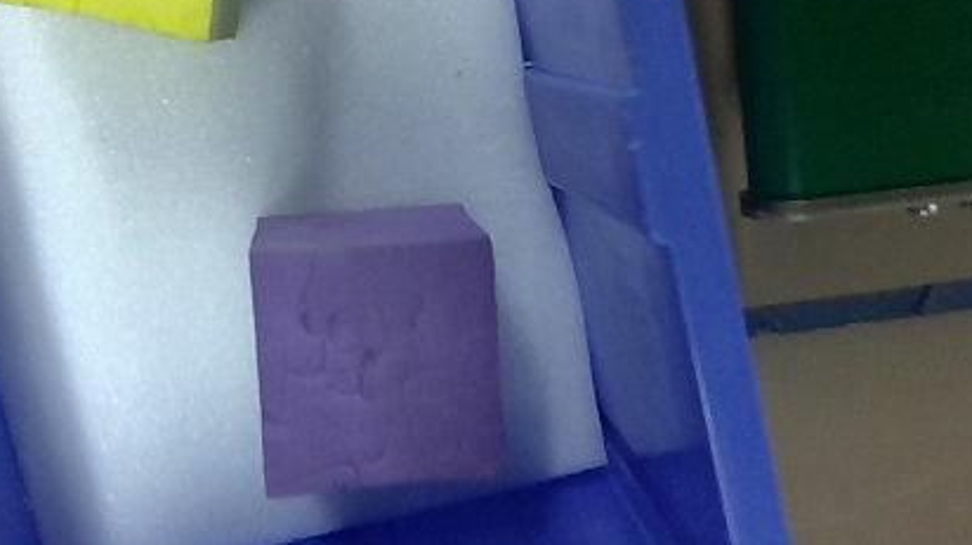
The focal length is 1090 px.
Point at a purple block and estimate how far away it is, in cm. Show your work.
Location: (373, 300)
Edge pixels: (259, 357), (497, 341)
Span in the image = sqrt((497 - 259)^2 + (357 - 341)^2) = 239 px
Real span: about 5.7 cm
Depth = focal length * real span / span in the image = 1090 * 5.7 / 239 = 26.0 cm
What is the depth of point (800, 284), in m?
0.352
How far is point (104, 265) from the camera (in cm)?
31.8
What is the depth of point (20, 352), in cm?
32.1
